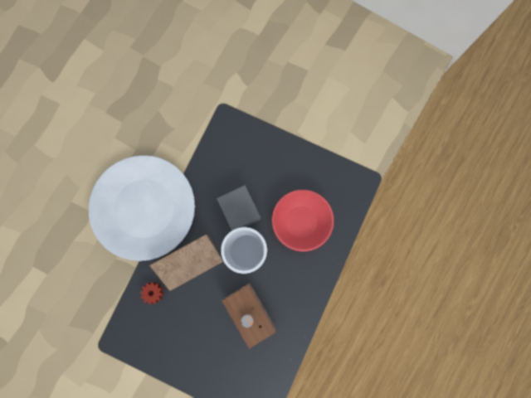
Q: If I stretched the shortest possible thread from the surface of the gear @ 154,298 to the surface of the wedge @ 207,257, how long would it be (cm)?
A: 1
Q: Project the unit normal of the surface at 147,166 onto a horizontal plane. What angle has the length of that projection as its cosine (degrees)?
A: 65
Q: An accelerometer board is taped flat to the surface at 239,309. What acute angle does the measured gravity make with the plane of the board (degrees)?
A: 90
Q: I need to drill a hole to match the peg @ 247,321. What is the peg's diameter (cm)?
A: 2
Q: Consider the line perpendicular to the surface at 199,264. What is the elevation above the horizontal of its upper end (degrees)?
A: 48
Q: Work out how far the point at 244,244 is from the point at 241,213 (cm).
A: 7
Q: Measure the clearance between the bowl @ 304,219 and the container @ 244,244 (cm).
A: 3
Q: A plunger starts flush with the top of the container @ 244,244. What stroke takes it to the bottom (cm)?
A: 11
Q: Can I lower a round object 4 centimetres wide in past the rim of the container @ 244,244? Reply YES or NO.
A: YES
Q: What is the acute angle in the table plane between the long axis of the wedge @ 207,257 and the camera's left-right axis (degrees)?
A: 29
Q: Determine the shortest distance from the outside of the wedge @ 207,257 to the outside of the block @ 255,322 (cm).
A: 6
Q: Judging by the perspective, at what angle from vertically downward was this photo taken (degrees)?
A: 8
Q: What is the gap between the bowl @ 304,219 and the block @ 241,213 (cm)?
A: 2
